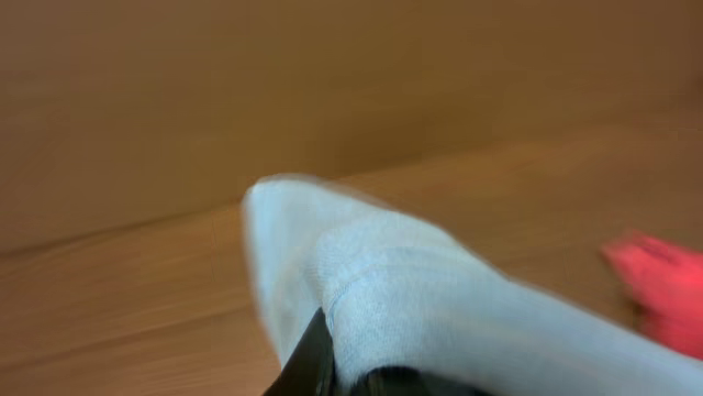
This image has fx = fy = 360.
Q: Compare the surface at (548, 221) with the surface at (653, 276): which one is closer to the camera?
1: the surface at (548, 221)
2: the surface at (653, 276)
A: 2
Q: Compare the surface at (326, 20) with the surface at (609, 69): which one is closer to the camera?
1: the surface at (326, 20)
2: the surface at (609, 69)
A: 1
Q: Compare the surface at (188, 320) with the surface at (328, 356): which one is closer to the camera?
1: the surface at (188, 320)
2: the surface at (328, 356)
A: 2
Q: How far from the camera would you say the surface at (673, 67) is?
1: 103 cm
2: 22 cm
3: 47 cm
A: 3
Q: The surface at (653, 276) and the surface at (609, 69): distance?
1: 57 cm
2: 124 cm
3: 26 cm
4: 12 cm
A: 3
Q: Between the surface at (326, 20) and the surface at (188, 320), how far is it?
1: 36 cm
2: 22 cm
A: 1
